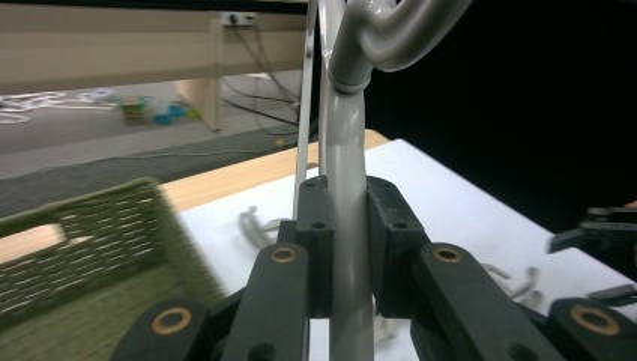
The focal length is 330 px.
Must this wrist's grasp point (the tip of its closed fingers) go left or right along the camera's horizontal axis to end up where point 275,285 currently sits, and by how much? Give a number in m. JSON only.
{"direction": "left", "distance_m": 0.019}

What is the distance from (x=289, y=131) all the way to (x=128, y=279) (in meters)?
1.68

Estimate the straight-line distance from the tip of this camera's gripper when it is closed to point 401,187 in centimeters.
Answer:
51.9

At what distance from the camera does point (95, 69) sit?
1355mm

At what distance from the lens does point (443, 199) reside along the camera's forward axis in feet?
1.97

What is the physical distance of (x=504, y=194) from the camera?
1061 millimetres

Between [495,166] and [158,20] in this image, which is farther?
[158,20]

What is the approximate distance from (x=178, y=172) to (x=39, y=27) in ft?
2.39

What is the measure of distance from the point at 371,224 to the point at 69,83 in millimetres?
1673

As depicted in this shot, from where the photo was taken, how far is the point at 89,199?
1.021 feet

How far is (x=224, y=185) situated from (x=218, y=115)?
1.37 m

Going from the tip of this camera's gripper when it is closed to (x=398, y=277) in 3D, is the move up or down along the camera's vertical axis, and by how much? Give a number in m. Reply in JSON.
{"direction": "down", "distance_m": 0.017}

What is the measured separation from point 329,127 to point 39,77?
5.375ft

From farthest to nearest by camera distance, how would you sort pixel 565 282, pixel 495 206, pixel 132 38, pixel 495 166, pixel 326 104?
pixel 132 38 → pixel 495 166 → pixel 495 206 → pixel 565 282 → pixel 326 104

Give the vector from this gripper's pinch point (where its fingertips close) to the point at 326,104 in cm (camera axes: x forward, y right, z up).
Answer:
(1.3, -0.7, 3.6)

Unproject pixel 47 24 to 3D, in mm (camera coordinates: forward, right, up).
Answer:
(1190, -994, 571)

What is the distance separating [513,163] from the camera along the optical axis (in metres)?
1.02

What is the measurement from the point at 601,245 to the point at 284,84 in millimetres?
1921

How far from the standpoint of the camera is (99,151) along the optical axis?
1584 millimetres

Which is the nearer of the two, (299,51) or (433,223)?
(433,223)

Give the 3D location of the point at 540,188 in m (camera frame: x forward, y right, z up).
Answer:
(0.971, 0.672, -0.027)

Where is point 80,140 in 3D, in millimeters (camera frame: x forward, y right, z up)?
(1620, -1190, 196)

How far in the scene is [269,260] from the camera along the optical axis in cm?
7.0

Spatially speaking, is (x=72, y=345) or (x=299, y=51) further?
(x=299, y=51)

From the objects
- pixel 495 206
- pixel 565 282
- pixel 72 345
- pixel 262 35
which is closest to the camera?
pixel 72 345

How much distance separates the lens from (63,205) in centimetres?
29.9

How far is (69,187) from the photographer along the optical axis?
4.488 ft
